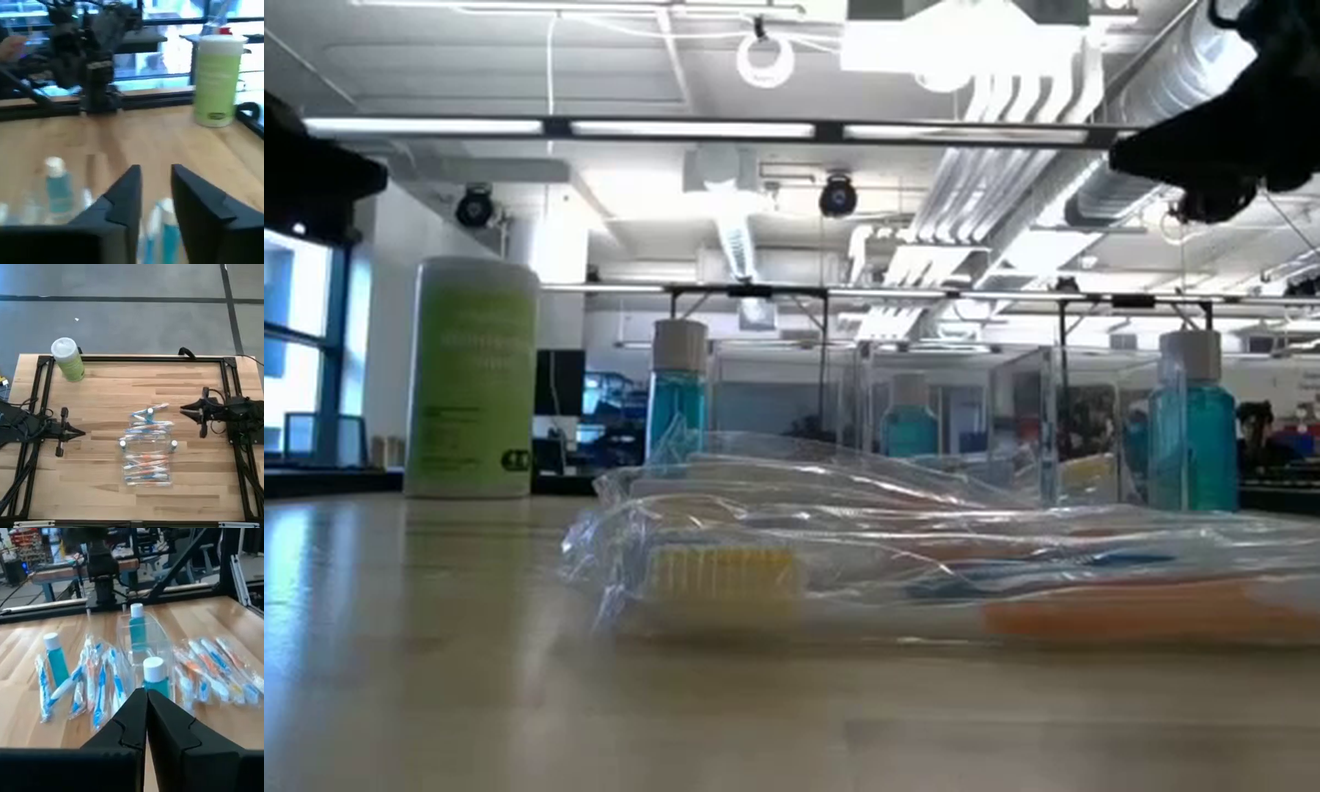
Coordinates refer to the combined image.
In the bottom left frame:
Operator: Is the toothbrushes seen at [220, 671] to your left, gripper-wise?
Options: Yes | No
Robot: No
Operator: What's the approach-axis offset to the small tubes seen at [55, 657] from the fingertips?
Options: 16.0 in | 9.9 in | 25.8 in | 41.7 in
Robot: 9.9 in
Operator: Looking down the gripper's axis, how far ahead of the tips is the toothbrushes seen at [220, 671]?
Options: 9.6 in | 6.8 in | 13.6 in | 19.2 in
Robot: 9.6 in
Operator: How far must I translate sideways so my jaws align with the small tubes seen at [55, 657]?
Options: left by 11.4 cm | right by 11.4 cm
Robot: left by 11.4 cm
